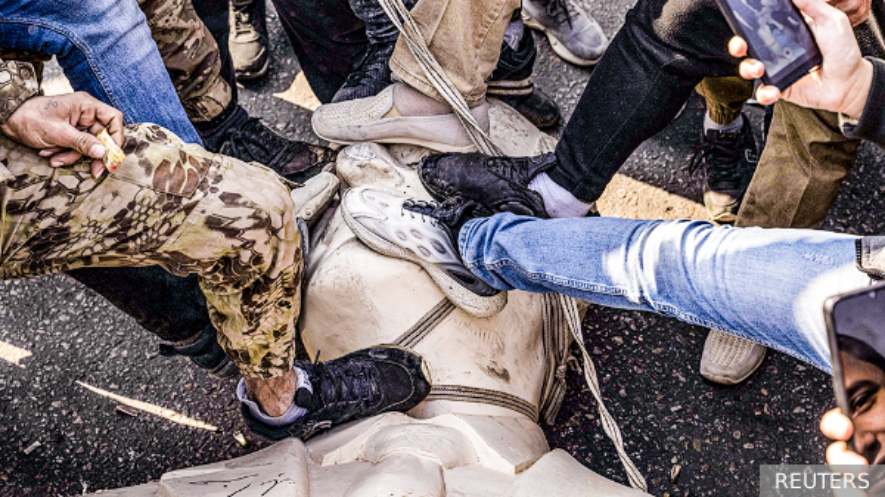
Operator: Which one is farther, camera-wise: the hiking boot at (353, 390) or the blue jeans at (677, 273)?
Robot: hiking boot
